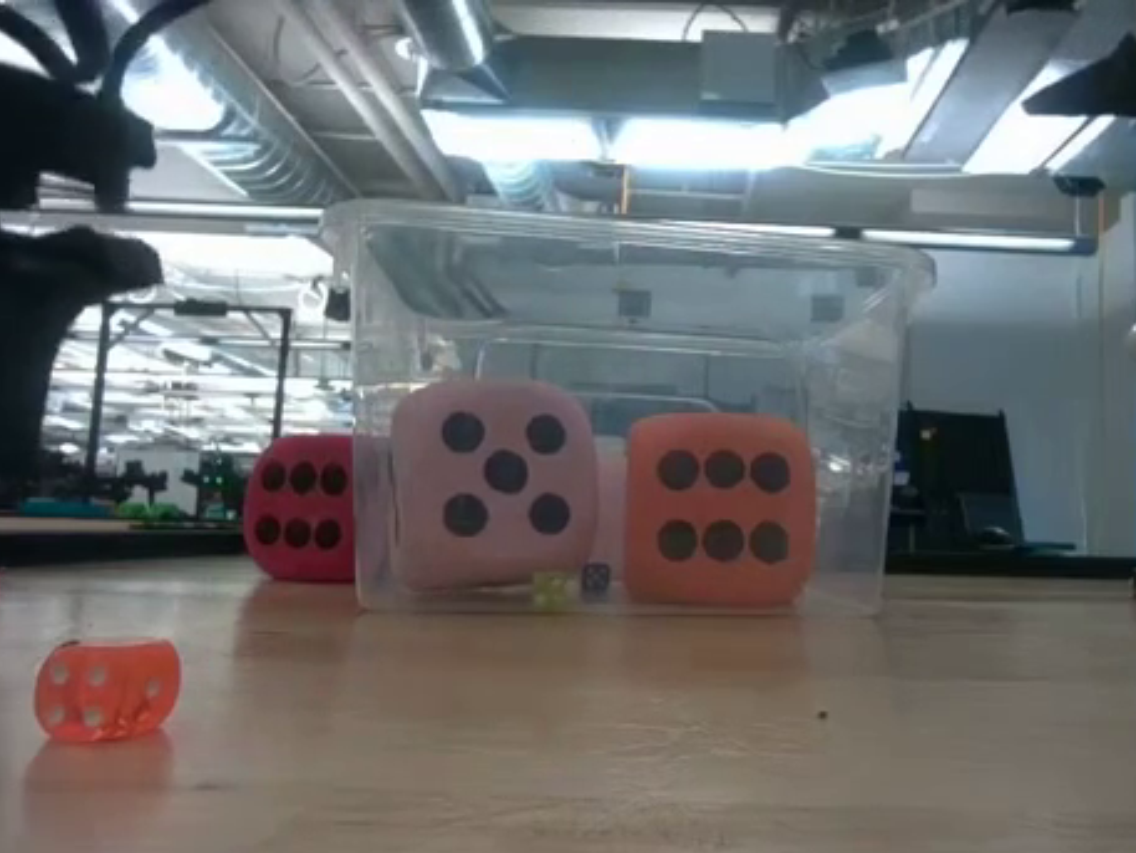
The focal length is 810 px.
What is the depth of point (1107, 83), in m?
0.437
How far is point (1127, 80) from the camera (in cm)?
43.4
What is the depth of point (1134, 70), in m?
0.436
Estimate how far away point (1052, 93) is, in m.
0.446
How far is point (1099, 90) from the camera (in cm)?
43.6
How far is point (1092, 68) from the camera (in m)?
0.447
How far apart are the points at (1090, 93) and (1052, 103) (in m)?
0.019
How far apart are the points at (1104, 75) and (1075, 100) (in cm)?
2.4
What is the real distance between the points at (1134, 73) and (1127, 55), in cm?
1.6
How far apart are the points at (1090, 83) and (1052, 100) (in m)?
0.022
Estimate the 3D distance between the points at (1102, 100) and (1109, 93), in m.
0.006
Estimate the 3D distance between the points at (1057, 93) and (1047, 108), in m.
0.010
